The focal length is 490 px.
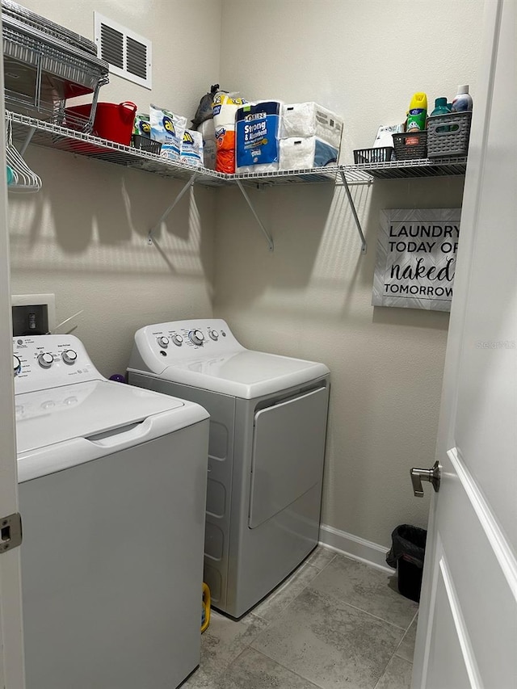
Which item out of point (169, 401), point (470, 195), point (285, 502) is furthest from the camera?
point (285, 502)

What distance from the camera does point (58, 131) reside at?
1.53 m

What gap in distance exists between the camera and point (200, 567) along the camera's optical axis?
5.30 feet

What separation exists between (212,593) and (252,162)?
5.92ft

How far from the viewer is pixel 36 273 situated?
1.81 meters

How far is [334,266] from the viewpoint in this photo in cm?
229

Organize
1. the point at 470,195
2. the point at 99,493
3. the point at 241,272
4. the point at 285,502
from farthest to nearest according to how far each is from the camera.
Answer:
the point at 241,272, the point at 285,502, the point at 99,493, the point at 470,195

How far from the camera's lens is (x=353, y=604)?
205 cm

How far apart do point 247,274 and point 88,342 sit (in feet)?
2.96

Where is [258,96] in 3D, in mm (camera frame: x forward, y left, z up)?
(2398, 2, 1209)

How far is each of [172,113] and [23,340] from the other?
1.16 m

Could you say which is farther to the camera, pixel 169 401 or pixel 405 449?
pixel 405 449

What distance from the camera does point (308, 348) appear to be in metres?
2.41

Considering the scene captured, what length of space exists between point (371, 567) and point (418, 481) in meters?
1.42

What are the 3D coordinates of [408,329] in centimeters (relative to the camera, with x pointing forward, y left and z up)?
(212, -65, 7)

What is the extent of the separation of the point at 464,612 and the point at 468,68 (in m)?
1.89

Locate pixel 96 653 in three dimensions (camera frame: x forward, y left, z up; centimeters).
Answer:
(129, 42, -81)

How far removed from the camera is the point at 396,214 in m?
2.08

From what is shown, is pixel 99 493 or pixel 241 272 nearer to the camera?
pixel 99 493

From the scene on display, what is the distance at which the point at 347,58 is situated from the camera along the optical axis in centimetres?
214

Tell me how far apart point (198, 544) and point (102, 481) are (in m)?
0.50

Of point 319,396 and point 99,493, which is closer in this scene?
point 99,493

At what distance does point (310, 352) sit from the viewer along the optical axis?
7.89ft
